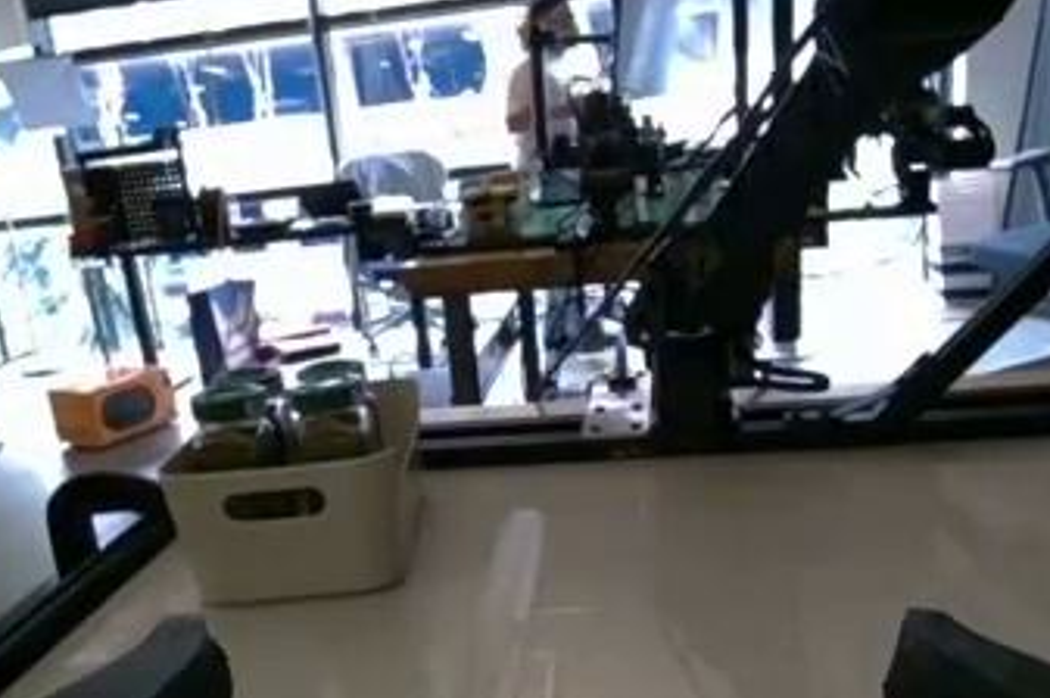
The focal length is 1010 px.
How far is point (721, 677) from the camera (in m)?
0.478
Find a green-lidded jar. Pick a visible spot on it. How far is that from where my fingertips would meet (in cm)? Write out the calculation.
Where the fingertips would meet: at (557, 670), depth ~ 11.0 cm
Green-lidded jar: at (334, 434), depth ~ 67.0 cm
Ahead = object depth - fingertip depth = 67.0 - 11.0 = 56.0 cm
Right of the fingertips ~ -9.6 cm
Down from the fingertips ~ -5.8 cm
Straight-line distance = sqrt(ahead**2 + right**2 + down**2) = sqrt(56.0**2 + (-9.6)**2 + (-5.8)**2) = 57.1 cm
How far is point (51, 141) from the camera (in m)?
3.652
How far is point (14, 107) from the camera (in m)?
3.541
